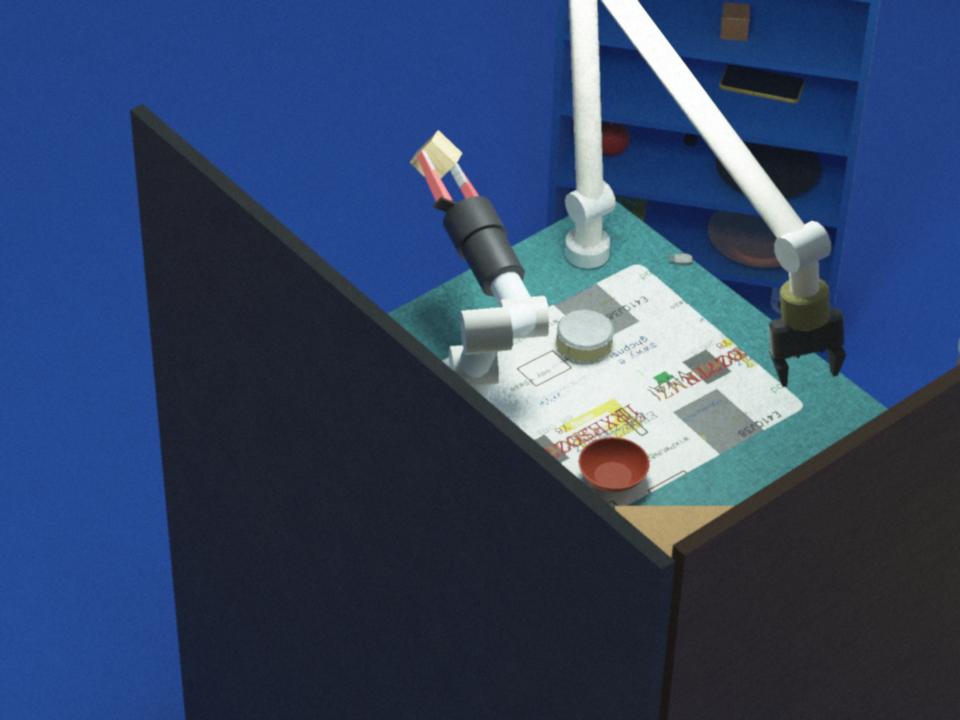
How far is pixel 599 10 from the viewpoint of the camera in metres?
5.01

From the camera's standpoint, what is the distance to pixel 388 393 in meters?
3.25

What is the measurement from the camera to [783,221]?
3.64 meters

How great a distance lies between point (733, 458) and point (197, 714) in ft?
3.31

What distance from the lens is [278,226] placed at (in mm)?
3312

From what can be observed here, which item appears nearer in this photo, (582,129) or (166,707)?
(582,129)

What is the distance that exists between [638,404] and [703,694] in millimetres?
844

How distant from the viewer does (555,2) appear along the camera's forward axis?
6.23 metres

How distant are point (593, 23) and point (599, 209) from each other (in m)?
0.32

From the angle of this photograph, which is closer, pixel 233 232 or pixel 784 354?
pixel 233 232

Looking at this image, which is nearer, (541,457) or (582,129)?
(541,457)

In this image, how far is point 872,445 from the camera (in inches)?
121.42

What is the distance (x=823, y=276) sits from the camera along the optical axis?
5.28 meters

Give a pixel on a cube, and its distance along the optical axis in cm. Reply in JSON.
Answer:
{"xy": [438, 154], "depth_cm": 399.8}

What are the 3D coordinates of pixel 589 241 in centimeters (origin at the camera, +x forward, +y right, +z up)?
(412.3, 16.8, 18.2)

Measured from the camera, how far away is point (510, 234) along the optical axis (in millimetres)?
5640

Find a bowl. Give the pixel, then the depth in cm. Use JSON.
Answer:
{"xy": [613, 463], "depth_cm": 384.1}

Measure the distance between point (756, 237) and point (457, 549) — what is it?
2.19 m

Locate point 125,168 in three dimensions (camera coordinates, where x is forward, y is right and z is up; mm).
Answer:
(5771, -761, 411)
